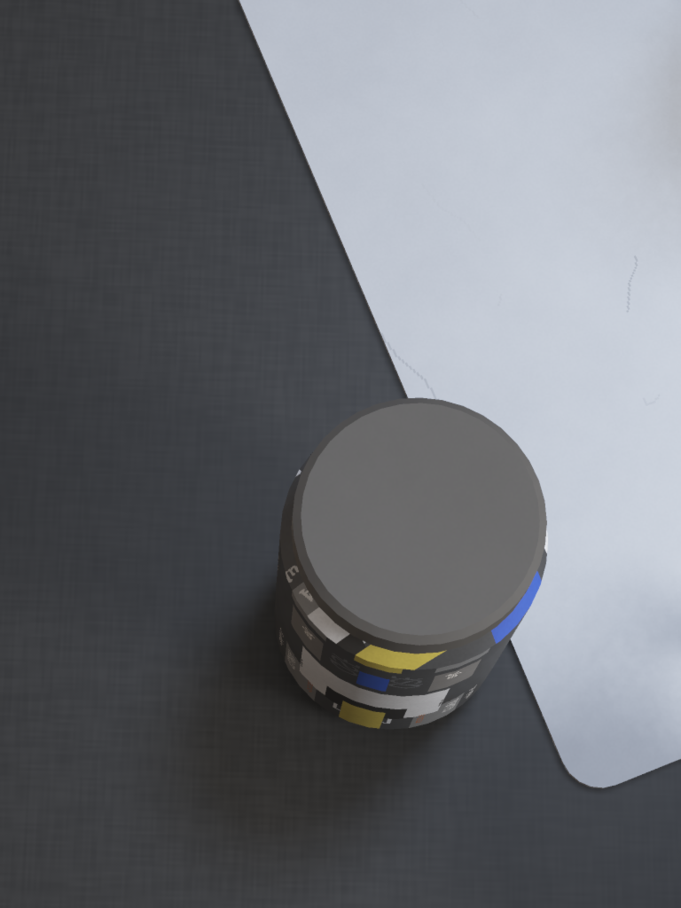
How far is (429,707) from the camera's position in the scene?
0.601 metres

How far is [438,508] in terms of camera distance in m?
0.530

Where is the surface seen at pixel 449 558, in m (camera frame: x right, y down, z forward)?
(0.026, 0.025, 0.527)

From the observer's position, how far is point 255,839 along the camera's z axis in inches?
24.78

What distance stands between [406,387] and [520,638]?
83mm

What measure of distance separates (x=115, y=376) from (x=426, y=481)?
0.533 ft

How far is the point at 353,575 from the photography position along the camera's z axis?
525mm

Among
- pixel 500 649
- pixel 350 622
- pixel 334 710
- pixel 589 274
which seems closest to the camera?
pixel 350 622

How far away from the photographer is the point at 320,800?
63.3 cm

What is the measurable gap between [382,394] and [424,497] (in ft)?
0.457

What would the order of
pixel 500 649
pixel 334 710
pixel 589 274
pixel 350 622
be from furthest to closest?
1. pixel 589 274
2. pixel 334 710
3. pixel 500 649
4. pixel 350 622

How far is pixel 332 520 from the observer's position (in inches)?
20.80

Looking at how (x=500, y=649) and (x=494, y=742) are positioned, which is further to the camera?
(x=494, y=742)

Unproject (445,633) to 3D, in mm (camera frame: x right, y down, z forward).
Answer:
(25, 42, 522)

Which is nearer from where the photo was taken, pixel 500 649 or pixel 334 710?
pixel 500 649

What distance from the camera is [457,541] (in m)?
0.528

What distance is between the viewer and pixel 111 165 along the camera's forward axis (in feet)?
2.242

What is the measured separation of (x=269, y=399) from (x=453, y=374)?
0.056 meters

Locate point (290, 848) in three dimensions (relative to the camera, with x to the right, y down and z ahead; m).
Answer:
(-0.014, 0.112, 0.629)

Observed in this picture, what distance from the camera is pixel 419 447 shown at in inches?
21.03

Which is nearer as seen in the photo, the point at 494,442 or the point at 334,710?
the point at 494,442

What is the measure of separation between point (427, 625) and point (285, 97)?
0.229 m

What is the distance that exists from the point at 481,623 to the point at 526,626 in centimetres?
12.6
